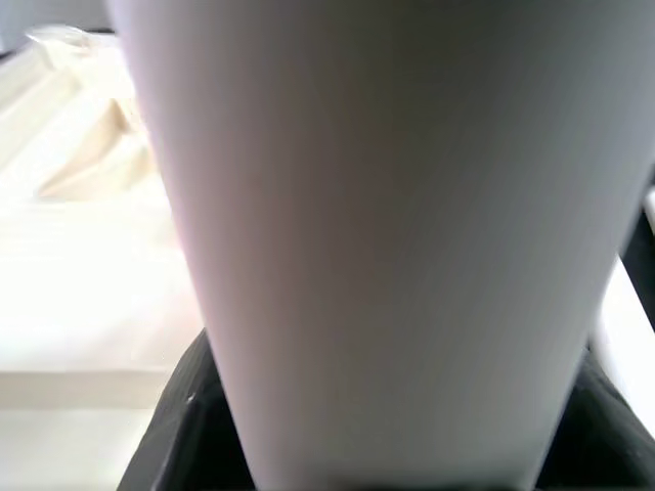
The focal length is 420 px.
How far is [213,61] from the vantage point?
0.130 feet

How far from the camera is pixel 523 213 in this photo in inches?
1.71

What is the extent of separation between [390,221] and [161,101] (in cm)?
2.9

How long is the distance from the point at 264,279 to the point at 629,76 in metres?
0.043

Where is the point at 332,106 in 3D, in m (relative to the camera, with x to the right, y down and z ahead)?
(0.000, -0.013, 0.039)

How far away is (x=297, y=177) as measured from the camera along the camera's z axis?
4.2 cm

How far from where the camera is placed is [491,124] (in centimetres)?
3.9

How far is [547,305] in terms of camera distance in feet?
0.165

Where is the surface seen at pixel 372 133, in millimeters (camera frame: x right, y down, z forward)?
(4, -10, 40)

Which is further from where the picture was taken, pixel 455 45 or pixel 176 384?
pixel 176 384

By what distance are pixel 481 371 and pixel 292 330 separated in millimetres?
25

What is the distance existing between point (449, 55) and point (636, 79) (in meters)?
0.019

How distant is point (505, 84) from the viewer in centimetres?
3.8

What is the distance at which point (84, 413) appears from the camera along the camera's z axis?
164 mm

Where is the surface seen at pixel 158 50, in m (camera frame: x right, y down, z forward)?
(-0.018, -0.020, 0.042)

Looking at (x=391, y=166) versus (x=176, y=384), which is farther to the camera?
(x=176, y=384)

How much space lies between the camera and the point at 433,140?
4.0 centimetres

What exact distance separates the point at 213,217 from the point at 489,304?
3.4 centimetres

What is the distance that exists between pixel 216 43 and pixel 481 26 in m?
0.024

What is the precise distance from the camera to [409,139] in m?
0.040
